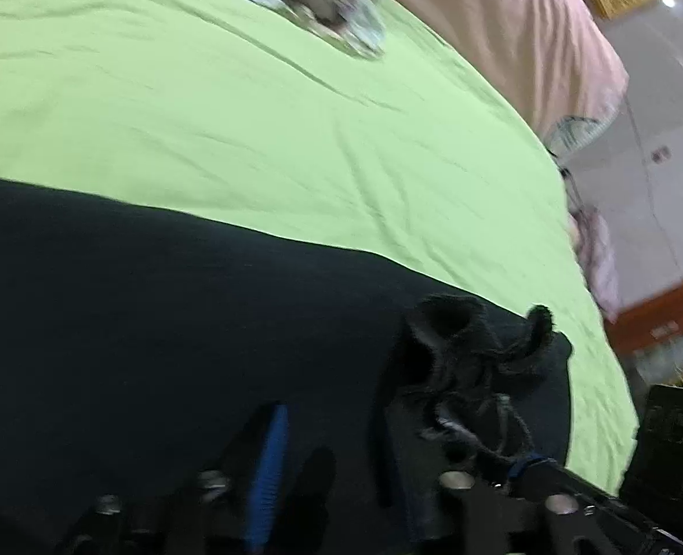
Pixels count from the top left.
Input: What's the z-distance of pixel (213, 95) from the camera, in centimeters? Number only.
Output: 18.3
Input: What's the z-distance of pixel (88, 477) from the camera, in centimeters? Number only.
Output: 6.8
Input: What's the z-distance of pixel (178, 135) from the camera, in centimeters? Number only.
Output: 15.6
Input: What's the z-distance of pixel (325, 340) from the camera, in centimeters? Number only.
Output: 13.9
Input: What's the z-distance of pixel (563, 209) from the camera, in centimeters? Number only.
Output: 67.9
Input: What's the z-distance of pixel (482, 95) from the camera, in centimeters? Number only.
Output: 50.3
